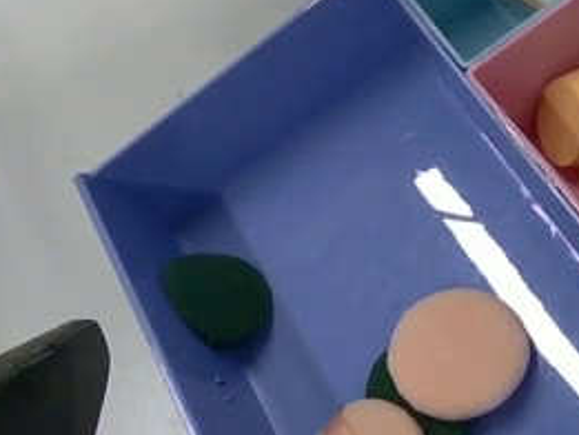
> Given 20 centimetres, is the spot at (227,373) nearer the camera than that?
no
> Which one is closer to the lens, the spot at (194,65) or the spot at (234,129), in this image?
the spot at (234,129)
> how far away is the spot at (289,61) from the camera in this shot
40.4 centimetres
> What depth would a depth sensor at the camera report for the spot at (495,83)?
35.2 centimetres
